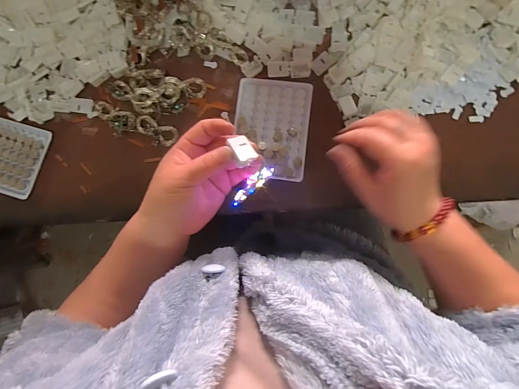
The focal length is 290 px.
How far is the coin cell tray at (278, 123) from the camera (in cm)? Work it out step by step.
Edges: (273, 80), (273, 179)
True size: about 12.7 cm
Apparent size = 179 - 80 = 99 px
Distance = focal length * true size / apparent size = 290 * 12.7 / 99 = 37.2 cm
